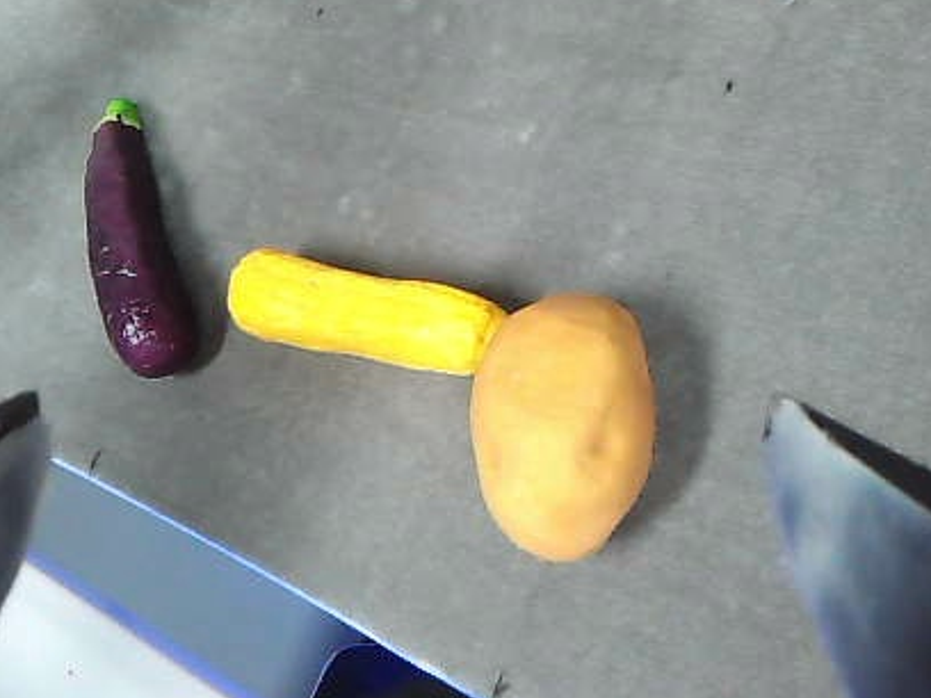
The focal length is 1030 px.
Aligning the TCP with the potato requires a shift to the right.
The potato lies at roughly 33.8 centimetres from the camera.
